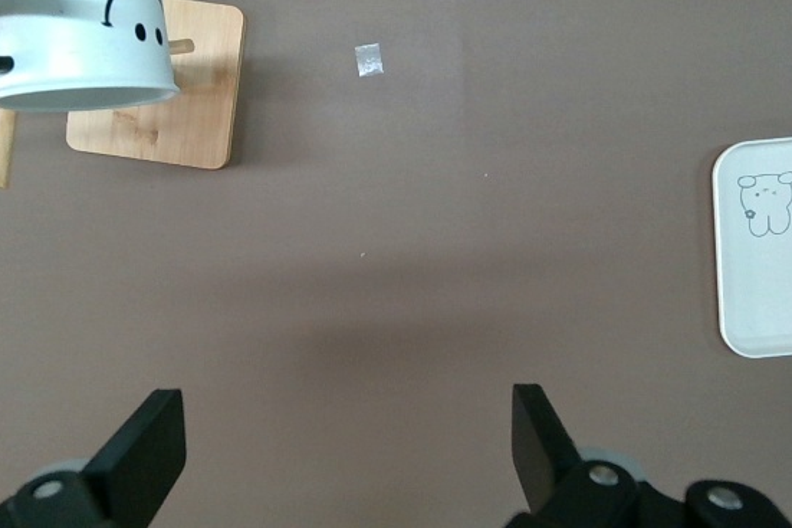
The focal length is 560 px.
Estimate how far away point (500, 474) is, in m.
0.57
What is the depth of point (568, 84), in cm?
54.8
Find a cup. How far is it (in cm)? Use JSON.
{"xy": [74, 32], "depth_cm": 26.6}
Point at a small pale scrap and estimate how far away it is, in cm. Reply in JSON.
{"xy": [368, 53], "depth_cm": 54.6}
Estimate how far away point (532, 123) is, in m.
0.55
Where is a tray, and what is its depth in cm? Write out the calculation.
Location: (776, 186)
Edges: (777, 140), (777, 354)
Span in the image = 354 - 140 = 214 px
Actual span ≈ 21.7 cm
Depth = focal length * actual span / span in the image = 560 * 21.7 / 214 = 56.8 cm
